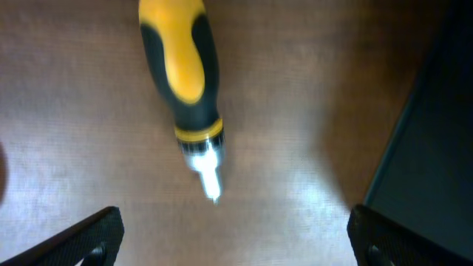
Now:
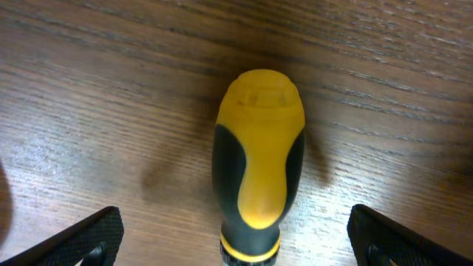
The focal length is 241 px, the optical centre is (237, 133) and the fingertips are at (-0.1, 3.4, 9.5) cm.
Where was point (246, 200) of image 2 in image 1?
[172, 74]
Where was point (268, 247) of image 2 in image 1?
[209, 120]
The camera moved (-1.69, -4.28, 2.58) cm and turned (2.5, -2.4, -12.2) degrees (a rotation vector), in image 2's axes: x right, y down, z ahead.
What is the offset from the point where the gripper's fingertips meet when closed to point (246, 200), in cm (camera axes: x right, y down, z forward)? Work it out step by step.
Match in image 1: (172, 74)
Lens distortion: small
Corrected for the turn = (172, 74) rotated by (-2.5, 2.4, 12.2) degrees = (196, 74)
Disparity in y = 74 − 200 = -126 px
Pixels from centre = 74 − 133 = -59 px
Depth = (focal length × move down − pixels from centre × move ahead) ÷ disparity = (241 × (-4.28) − (-59) × 2.58) ÷ (-126) = (-1031.48 − (-152.22)) ÷ (-126) = -879.26 ÷ (-126) = 7.0 cm
Right of the camera = (x − centre x) × depth ÷ focal length = (246 − 237) × 7.0 ÷ 241 = 0.3 cm
Down from the camera = (y − centre y) × depth ÷ focal length = (200 − 133) × 7.0 ÷ 241 = 1.9 cm
Offset = (right, down, depth) − fingertips = (0.3, 1.9, 7.0) − (-0.1, 3.4, 9.5) = (0.4, -1.5, -2.5) cm
Between the fingers? no
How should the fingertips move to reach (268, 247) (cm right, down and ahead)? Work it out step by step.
Match in image 1: (209, 120)
Lens distortion: small
Corrected for the turn = (209, 120) rotated by (-2.5, 2.4, 12.2) degrees = (221, 126)
Disparity in y = 126 − 247 = -121 px
Pixels from centre = 126 − 133 = -7 px
Depth = (focal length × move down − pixels from centre × move ahead) ÷ disparity = (241 × (-4.28) − (-7) × 2.58) ÷ (-121) = (-1031.48 − (-18.06)) ÷ (-121) = -1013.42 ÷ (-121) = 8.4 cm
Right of the camera = (x − centre x) × depth ÷ focal length = (268 − 237) × 8.4 ÷ 241 = 1.1 cm
Down from the camera = (y − centre y) × depth ÷ focal length = (247 − 133) × 8.4 ÷ 241 = 4.0 cm
Offset = (right, down, depth) − fingertips = (1.1, 4.0, 8.4) − (-0.1, 3.4, 9.5) = (1.2, 0.6, -1.1) cm
Between the fingers? yes
